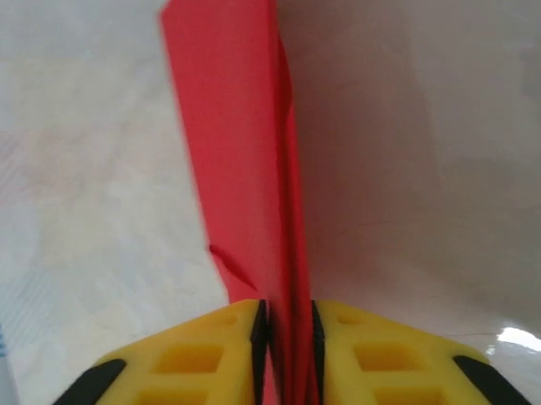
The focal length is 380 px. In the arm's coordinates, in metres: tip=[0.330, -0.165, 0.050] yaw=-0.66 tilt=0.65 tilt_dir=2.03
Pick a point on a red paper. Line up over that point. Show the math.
Red paper: at (228, 66)
Where the gripper would land: (348, 268)
Error right in the image ≈ -0.039 m
Error up in the image ≈ 0.065 m
Image right, in the arm's axes = (cos(yaw), sin(yaw)) = (cos(-0.66), sin(-0.66)) = (0.790, -0.613)
Image up, in the arm's axes = (-sin(yaw), cos(yaw)) = (0.613, 0.790)
Move = error right · image right + error up · image up = -0.039 · (0.790, -0.613) + 0.065 · (0.613, 0.790) = (0.009, 0.075) m
New position = tip + move = (0.330, -0.165) + (0.009, 0.075) = (0.339, -0.090) m
Length of the move = √(0.009² + 0.075²) = 0.076 m
Lined up before moving (within 0.02 m)? 0.076 ≥ 0.02, so no
